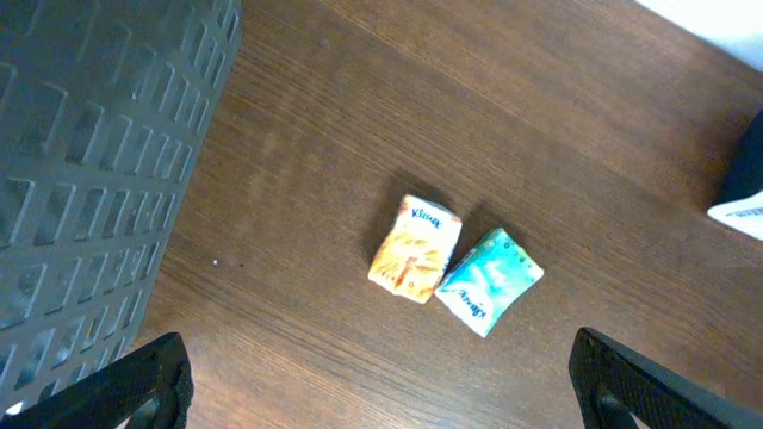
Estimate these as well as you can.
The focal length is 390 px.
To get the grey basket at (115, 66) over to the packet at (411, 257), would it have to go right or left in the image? Right
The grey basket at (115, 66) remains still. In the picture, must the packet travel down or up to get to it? Up
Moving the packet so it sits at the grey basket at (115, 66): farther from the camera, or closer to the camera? Closer
